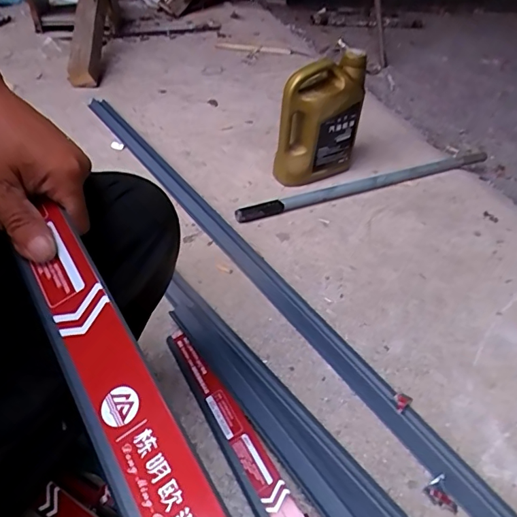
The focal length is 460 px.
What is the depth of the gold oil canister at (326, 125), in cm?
101.5
